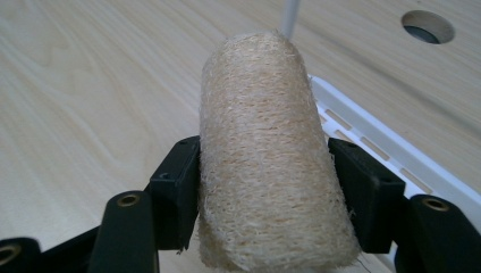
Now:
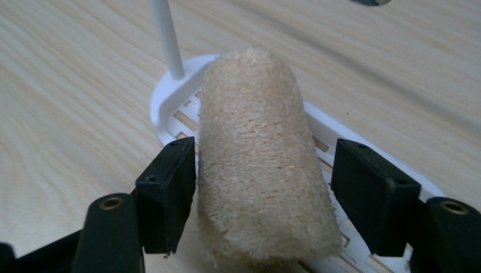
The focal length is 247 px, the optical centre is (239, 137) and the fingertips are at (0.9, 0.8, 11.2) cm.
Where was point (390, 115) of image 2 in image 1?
[445, 138]
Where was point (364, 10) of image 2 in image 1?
[426, 46]
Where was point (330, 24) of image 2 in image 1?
[395, 56]
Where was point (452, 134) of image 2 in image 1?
out of view
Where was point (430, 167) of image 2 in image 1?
[477, 185]
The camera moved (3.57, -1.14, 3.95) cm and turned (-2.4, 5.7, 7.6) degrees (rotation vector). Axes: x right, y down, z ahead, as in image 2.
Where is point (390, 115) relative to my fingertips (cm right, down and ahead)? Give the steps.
Same point in image 1: (445, 138)
Lens distortion: small, but the parallax is too slight for a reliable depth
Depth by eye ≈ 14.9 cm
Right of the camera = (x - centre x) · depth / focal length = (390 - 239) · 14.9 / 247 = 9.1 cm
Down from the camera = (y - centre y) · depth / focal length = (115 - 137) · 14.9 / 247 = -1.3 cm
From the fingertips = (right, down, depth) - fingertips = (9.1, -1.3, 14.9) - (0.9, 0.8, 11.2) = (8.2, -2.1, 3.7) cm
Is that point where the fingertips would close? no
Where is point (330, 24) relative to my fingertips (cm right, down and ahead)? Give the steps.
Same point in image 1: (395, 56)
Lens distortion: small
With the camera's turn undone = (395, 56) rotated by (2.4, -5.7, -7.6) degrees = (353, 31)
Parallax in x = 353 - 330 = 23 px
Pixels from centre = 353 - 239 = 114 px
Depth = (focal length · move right - pixels from centre · move ahead) / parallax = (247 · 3.57 - 114 · 3.95) / 23 = (881.79 - 450.3) / 23 = 431.49 / 23 = 18.8 cm
Right of the camera = (x - centre x) · depth / focal length = (330 - 239) · 18.8 / 247 = 6.9 cm
Down from the camera = (y - centre y) · depth / focal length = (24 - 137) · 18.8 / 247 = -8.6 cm
From the fingertips = (right, down, depth) - fingertips = (6.9, -8.6, 18.8) - (0.9, 0.8, 11.2) = (6.0, -9.4, 7.6) cm
Is that point where the fingertips would close? no
